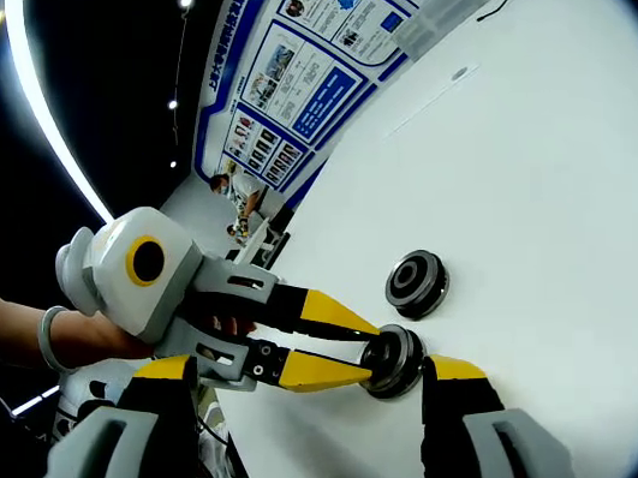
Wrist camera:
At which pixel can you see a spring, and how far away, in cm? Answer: I can't find the spring in this picture.
